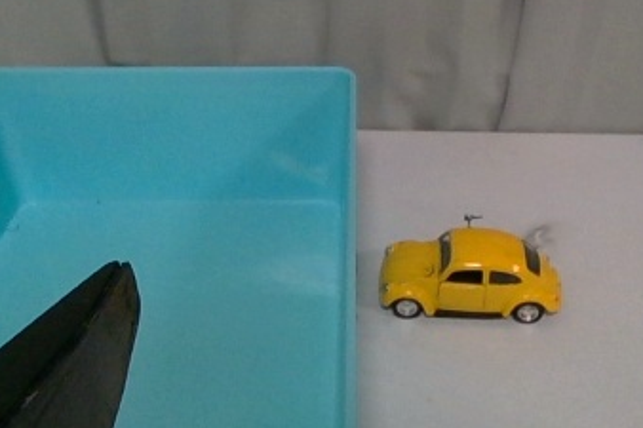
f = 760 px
(1) Does the toy come before or after the image centre in a left-to-right scan?
Solution: after
(2) Nudging the toy so it sits nearer the image's vertical centre line means moving it which way, right or left?
Solution: left
